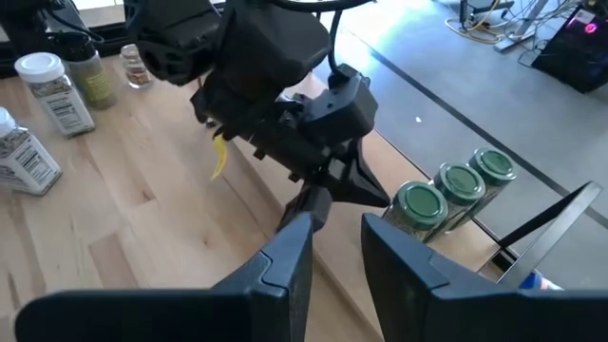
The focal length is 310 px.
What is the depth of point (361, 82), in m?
0.258
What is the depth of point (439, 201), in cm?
26.7
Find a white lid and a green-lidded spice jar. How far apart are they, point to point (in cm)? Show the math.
White lid: pixel (39, 66), depth ≈ 36.5 cm
Green-lidded spice jar: pixel (416, 212), depth ≈ 25.8 cm
Offset in the image plane ≈ 44.3 cm
Depth offset = 36.5 - 25.8 = 10.7 cm
Straight-line distance = sqrt(offset in the image plane^2 + depth offset^2) = sqrt(44.3^2 + 10.7^2) = 45.6 cm
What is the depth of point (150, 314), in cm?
3.5
